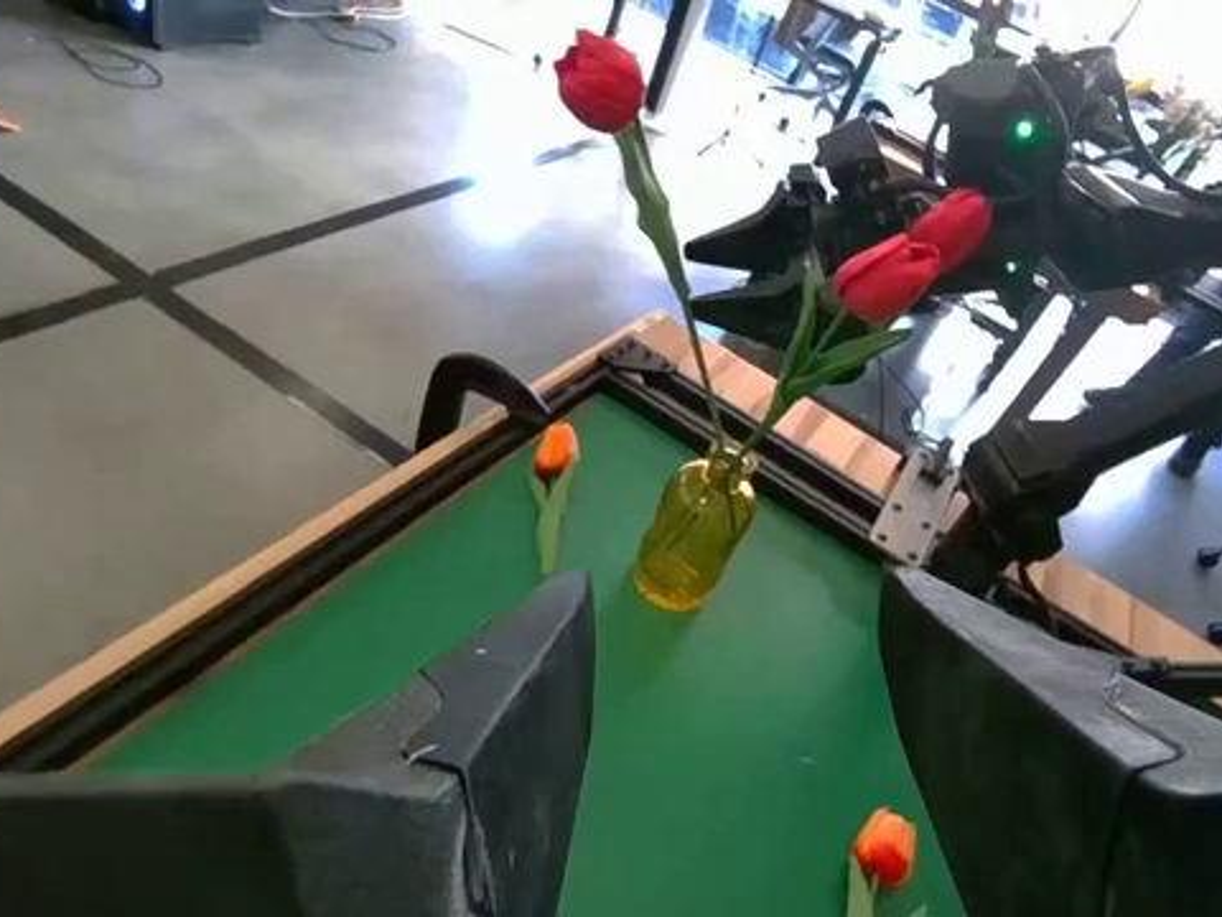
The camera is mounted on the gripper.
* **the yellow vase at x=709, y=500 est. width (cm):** 6
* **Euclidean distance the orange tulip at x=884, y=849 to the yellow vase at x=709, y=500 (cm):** 23
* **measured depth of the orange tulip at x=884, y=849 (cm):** 48
